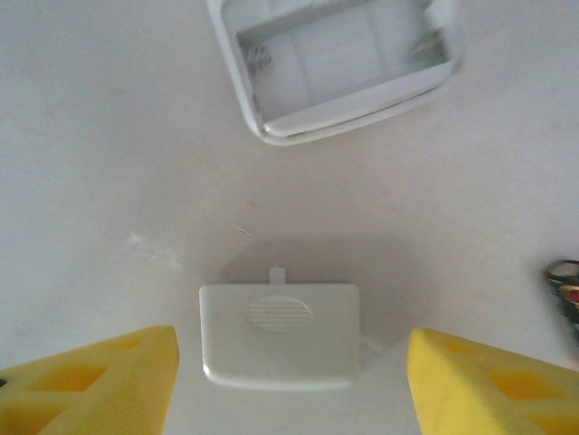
To centre the dark battery seen at column 567, row 294 in the photo, should the dark battery seen at column 567, row 294 be slid right or left, as seen from the camera?
Answer:
left
Would the left arm have the shorter reach to the dark battery seen at column 567, row 294, if arms stood at the photo's left and right edges?
Answer:
no
